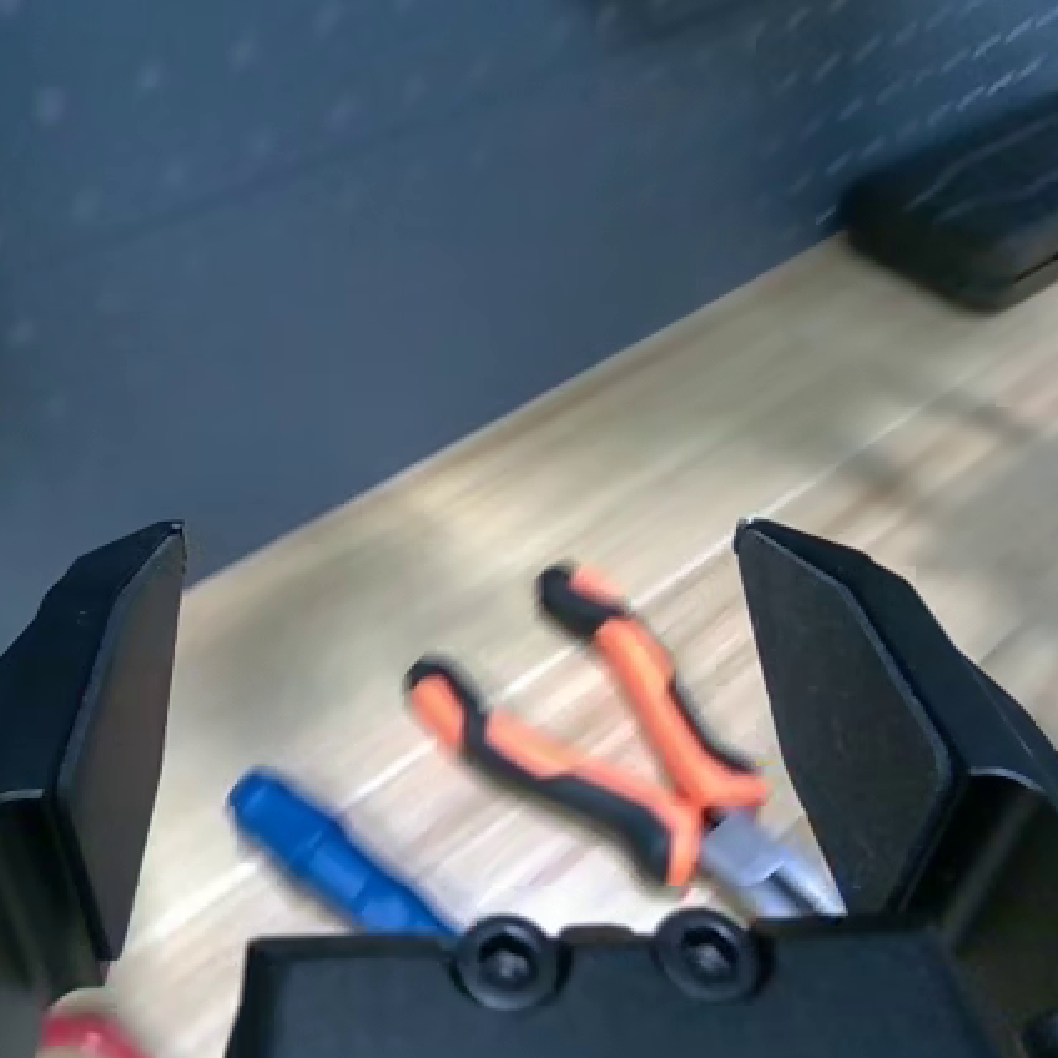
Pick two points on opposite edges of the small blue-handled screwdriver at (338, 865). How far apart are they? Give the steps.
Physical size ≈ 1.7 cm
Edges: (313, 894), (358, 844)
Size in pixels = √((358 - 313)² + (894 - 844)²) = 67 px
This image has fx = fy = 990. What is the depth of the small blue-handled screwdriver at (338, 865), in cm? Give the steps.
Distance = focal length · physical size / size in pixels = 990 · 1.7 / 67 = 25.1 cm
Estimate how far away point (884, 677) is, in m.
0.093
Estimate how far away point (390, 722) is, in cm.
29.8
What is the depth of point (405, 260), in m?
0.311
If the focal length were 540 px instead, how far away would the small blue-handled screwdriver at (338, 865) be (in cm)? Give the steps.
Distance = focal length · physical size / size in pixels = 540 · 1.7 / 67 = 13.7 cm
